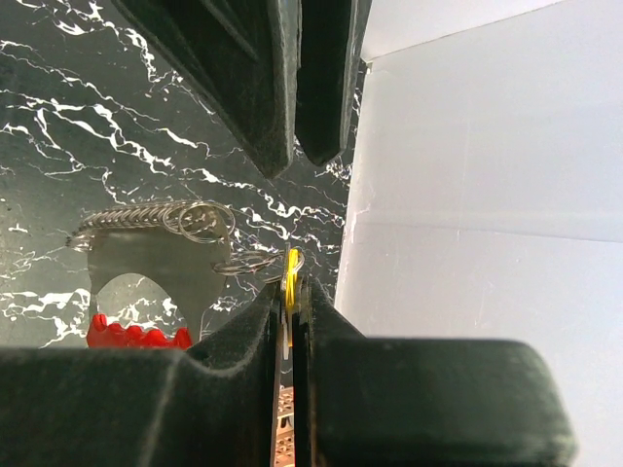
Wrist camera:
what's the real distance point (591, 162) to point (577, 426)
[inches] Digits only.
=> 16.1
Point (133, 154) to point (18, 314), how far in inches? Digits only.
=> 8.5
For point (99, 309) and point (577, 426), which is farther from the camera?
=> point (577, 426)
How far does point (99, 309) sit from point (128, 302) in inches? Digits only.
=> 1.3
